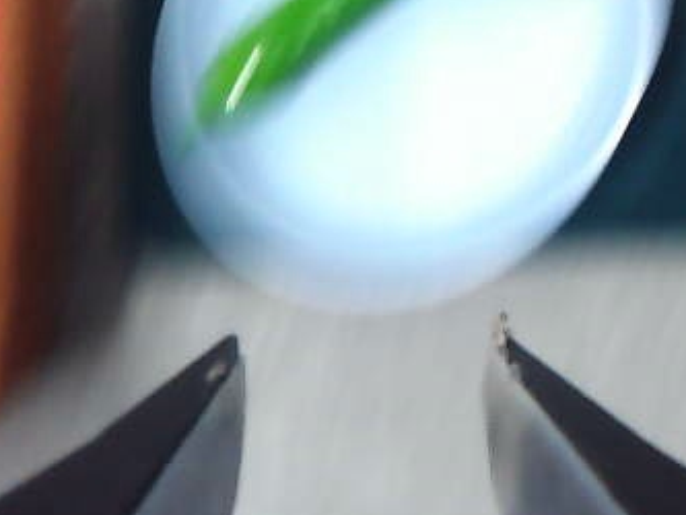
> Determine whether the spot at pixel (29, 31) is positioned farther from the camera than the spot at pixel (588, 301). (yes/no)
yes
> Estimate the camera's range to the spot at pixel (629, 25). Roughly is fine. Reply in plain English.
It's 298 millimetres away.
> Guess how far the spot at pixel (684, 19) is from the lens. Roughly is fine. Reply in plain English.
Around 301 millimetres.
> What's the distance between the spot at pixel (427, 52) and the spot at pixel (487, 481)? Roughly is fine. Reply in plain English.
roughly 156 millimetres
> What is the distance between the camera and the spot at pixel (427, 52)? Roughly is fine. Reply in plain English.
344 millimetres from the camera.
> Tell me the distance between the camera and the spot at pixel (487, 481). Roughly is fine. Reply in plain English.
About 326 millimetres.
